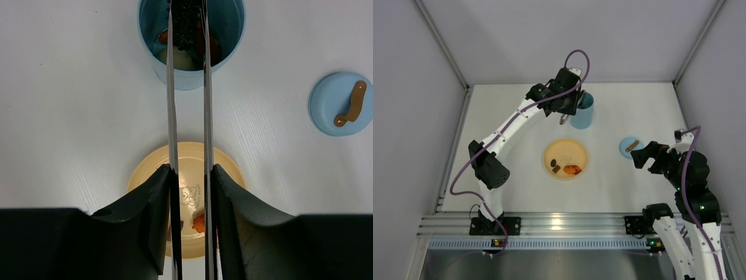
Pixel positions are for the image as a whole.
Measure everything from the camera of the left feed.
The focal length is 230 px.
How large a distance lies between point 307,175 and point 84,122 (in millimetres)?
393

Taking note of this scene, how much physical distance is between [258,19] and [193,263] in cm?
43.2

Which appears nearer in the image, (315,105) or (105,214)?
(105,214)

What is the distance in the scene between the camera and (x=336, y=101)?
0.367 m

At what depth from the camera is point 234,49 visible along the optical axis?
21.9 centimetres

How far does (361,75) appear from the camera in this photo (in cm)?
36.7

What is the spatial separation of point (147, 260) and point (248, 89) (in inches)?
13.71

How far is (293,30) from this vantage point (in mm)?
371

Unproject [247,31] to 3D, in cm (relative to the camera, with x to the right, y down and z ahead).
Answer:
(9.4, -17.6, 36.7)

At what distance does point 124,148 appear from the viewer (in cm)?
37.7

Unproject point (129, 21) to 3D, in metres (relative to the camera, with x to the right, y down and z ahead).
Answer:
(-0.094, -0.187, 0.355)

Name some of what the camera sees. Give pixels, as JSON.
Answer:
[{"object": "light-blue lunch box", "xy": [187, 80]}]

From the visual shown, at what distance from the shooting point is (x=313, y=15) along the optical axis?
14.59 inches

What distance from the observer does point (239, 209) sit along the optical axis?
2.97 inches

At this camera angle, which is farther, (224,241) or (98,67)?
(98,67)

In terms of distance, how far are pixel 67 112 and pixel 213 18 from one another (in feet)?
0.869

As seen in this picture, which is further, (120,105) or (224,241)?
(120,105)

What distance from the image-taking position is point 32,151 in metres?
0.369
